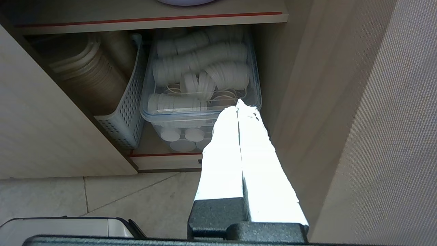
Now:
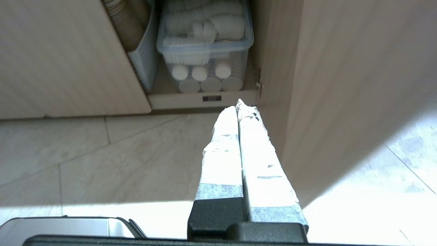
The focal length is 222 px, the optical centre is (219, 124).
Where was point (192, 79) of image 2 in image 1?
[185, 140]
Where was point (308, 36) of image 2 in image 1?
[364, 199]
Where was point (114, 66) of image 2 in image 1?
[85, 139]
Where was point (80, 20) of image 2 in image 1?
[30, 99]
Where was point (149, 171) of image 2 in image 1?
out of view
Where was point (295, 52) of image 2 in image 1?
[332, 187]
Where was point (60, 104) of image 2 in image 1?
[26, 168]
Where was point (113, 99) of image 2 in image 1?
[90, 164]
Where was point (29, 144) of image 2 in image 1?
out of view
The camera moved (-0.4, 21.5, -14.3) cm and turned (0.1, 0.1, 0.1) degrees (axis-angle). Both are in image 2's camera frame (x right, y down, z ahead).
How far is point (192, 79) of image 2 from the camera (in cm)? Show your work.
Same point in image 1: (185, 140)
Lens distortion: small
Without the rotation = (185, 140) rotated by (-0.1, -0.1, -0.1) degrees = (185, 140)
Shift in y = 140 − 79 = 61 px
Pixels from centre = 140 − 124 = 16 px
Depth = (focal length × move down − pixels from centre × move ahead) ÷ shift = (222 × 21.5 − 16 × (-14.3)) ÷ 61 = (4773 − (-228.8)) ÷ 61 = 5001.8 ÷ 61 = 82.0 cm
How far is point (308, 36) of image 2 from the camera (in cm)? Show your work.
Same point in image 1: (364, 199)
Lens distortion: small
Without the rotation = (364, 199) rotated by (-0.1, -0.1, -0.1) degrees = (364, 199)
Shift in y = 199 − 36 = 163 px
Pixels from centre = 199 − 124 = 75 px
Depth = (focal length × move down − pixels from centre × move ahead) ÷ shift = (222 × 21.5 − 75 × (-14.3)) ÷ 163 = (4773 − (-1072.5)) ÷ 163 = 5845.5 ÷ 163 = 35.9 cm
